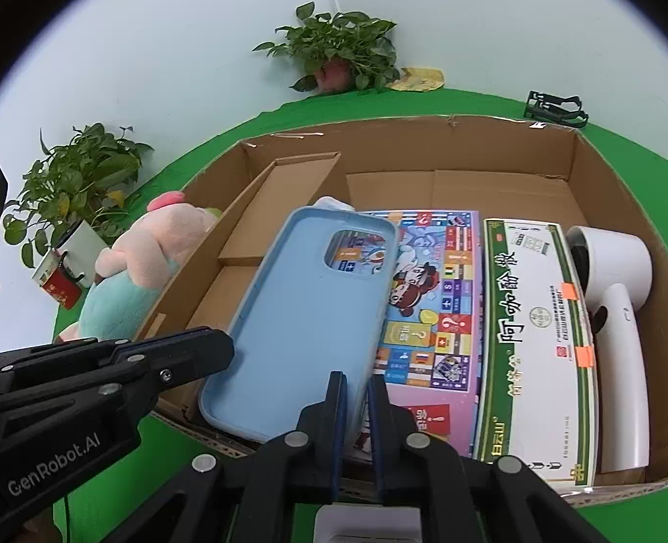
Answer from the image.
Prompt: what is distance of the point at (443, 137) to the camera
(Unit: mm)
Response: 303mm

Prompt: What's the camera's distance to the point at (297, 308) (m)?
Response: 0.167m

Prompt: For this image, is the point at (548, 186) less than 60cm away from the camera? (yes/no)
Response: Yes

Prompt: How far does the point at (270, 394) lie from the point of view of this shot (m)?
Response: 0.134m

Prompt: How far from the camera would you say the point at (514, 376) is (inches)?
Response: 4.5in

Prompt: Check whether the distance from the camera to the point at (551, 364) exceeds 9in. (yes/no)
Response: No

